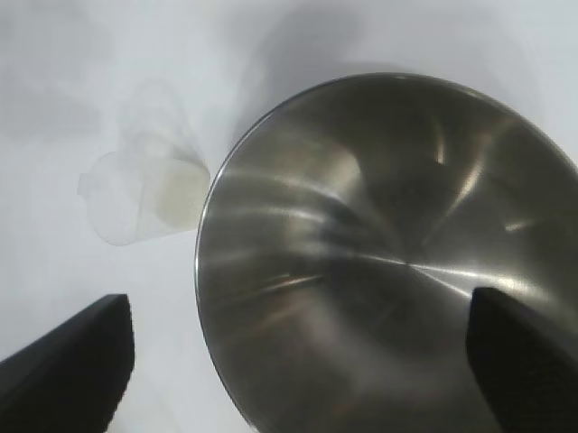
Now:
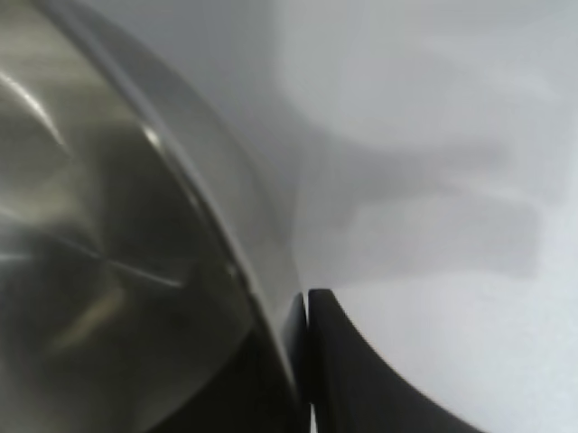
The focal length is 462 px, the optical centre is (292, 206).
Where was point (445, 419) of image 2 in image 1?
on the gripper
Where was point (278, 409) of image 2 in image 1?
on the gripper
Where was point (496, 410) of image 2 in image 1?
out of view
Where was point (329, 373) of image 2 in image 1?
on the gripper
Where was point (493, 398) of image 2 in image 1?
out of view
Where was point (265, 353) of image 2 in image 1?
on the gripper
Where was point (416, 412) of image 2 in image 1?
on the gripper
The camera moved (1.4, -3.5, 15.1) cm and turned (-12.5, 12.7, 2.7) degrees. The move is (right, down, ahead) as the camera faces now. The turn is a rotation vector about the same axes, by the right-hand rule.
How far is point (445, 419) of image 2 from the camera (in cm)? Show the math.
In image 1: it moves with the camera, so can't triangulate
Estimated depth ≈ 6.5 cm
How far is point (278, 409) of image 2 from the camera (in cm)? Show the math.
In image 1: it moves with the camera, so can't triangulate
Estimated depth ≈ 6.9 cm
